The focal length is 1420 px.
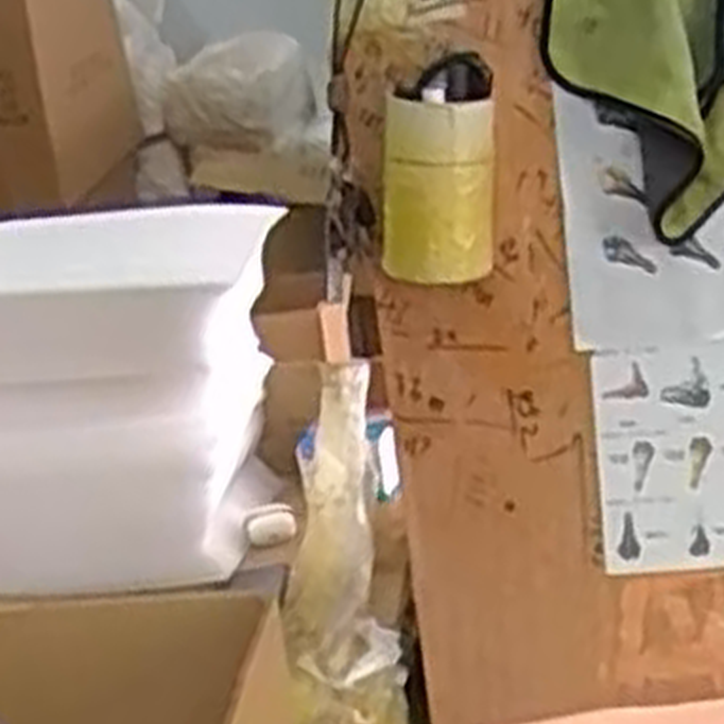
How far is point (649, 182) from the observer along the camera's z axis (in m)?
1.037

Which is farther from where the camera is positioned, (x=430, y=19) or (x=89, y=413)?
(x=89, y=413)

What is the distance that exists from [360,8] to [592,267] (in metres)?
0.265

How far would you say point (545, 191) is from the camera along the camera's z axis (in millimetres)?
1067

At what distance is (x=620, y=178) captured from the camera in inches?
41.29

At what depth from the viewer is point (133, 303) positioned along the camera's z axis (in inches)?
55.64

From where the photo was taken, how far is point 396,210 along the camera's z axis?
1031mm

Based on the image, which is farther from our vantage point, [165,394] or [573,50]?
[165,394]

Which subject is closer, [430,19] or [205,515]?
[430,19]

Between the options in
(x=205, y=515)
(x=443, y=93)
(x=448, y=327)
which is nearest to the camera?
(x=443, y=93)

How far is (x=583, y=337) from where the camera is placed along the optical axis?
1.112m

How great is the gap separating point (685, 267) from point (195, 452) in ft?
1.784

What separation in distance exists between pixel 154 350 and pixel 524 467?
0.428 meters

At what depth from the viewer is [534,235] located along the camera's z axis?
1.087 m

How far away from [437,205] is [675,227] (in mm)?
188

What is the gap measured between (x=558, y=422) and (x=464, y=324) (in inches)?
4.36

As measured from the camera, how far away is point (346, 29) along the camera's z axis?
1039 millimetres

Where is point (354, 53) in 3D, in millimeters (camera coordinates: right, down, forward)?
(-6, -227, 1035)

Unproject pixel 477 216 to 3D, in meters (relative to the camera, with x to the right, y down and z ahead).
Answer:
(0.083, -0.105, 1.019)

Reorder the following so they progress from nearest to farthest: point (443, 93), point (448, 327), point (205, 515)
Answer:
point (443, 93) → point (448, 327) → point (205, 515)

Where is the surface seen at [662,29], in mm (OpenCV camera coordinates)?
(210, -232, 975)

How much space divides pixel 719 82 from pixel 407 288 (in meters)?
0.281

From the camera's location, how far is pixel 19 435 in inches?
57.86
